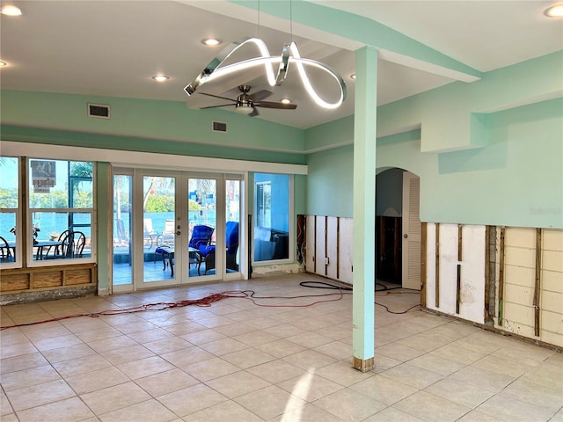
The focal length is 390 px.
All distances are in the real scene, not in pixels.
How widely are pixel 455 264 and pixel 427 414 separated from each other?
8.97 ft

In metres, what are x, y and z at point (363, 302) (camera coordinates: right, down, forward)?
(0.78, 0.87, 3.63)

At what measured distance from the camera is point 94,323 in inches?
192

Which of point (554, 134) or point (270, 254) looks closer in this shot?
point (554, 134)

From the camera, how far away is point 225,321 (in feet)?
16.6

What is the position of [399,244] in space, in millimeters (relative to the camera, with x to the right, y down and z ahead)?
(2350, 673, 7648)

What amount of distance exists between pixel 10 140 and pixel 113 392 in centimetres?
432

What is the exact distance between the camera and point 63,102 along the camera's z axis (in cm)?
568

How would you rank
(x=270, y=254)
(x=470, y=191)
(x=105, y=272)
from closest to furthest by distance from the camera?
(x=470, y=191) → (x=105, y=272) → (x=270, y=254)

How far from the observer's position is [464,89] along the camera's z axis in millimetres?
4766

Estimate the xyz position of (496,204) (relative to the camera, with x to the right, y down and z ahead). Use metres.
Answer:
(2.61, -0.08, 4.67)

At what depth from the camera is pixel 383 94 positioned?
5539 millimetres

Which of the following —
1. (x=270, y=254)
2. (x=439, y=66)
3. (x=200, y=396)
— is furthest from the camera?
(x=270, y=254)

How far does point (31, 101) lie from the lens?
215 inches

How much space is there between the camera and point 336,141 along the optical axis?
7145 millimetres

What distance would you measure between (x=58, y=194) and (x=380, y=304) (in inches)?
209

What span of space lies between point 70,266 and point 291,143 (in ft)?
15.0

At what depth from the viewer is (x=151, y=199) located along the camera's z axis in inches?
269

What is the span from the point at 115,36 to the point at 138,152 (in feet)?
9.51

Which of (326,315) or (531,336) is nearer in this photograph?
(531,336)

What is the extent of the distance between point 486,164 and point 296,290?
145 inches

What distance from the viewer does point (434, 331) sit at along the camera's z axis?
4746 millimetres

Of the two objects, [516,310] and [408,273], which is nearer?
[516,310]
